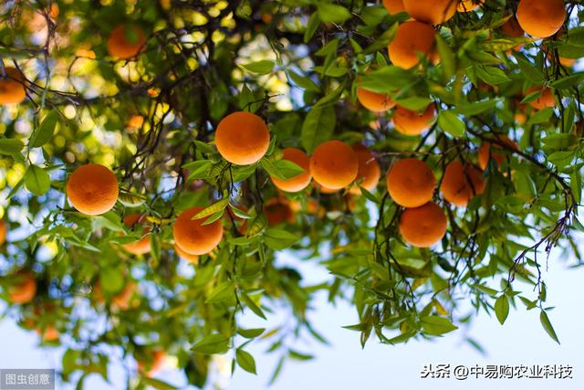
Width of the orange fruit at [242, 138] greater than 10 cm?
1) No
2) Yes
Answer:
1
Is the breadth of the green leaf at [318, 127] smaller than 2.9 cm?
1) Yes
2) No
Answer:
2
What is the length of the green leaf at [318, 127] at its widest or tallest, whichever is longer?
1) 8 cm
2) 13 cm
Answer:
1
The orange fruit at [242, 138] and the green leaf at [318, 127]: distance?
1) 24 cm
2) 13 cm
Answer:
1
